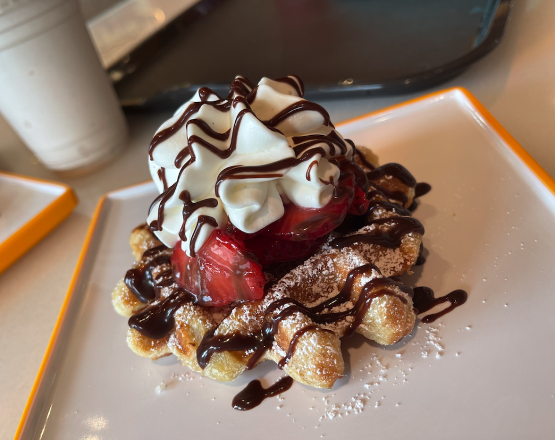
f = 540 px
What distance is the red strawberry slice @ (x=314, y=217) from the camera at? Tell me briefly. It's roughly 203mm from the lens.
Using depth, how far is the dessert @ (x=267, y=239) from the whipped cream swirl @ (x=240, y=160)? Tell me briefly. roughly 32mm
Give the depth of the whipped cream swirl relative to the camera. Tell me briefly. Estimated at 200mm.
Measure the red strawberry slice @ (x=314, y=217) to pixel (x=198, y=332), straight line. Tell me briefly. That's roughly 63mm.
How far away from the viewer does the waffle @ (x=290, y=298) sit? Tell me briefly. The camera is 203mm from the waffle @ (x=290, y=298).
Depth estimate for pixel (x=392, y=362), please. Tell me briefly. It's roughly 198mm from the lens.
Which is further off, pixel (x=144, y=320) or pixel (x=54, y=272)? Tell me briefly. Pixel (x=54, y=272) is further.
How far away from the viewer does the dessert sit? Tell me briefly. Depth: 208mm.
